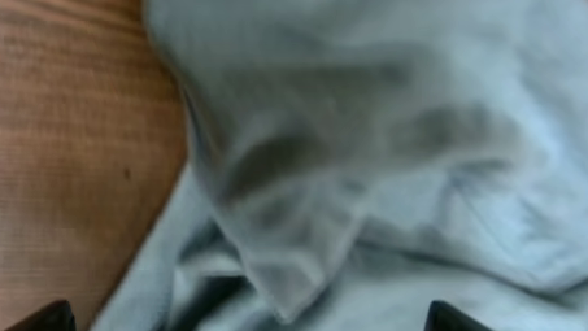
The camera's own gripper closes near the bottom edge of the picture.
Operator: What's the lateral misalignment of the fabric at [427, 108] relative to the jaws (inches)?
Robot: right 2.0
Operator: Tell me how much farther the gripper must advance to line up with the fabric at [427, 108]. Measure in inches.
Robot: 1.9
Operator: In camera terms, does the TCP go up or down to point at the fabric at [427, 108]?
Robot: up
